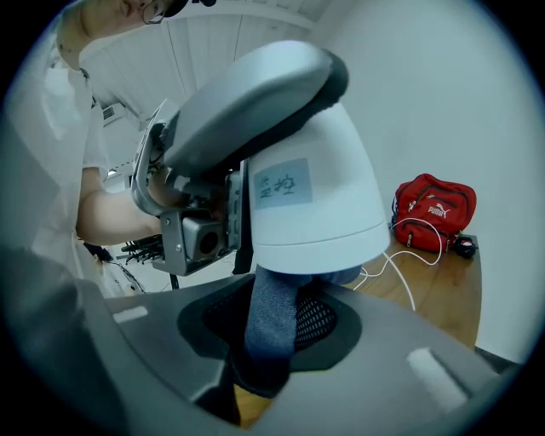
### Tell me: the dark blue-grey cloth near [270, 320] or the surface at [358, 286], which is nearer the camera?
dark blue-grey cloth near [270, 320]

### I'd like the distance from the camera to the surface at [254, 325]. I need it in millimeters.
61

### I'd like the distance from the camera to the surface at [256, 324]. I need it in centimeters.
6.1

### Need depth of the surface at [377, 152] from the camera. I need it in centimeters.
64.6

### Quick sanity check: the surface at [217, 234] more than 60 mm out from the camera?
Yes

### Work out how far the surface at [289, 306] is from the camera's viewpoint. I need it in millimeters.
63

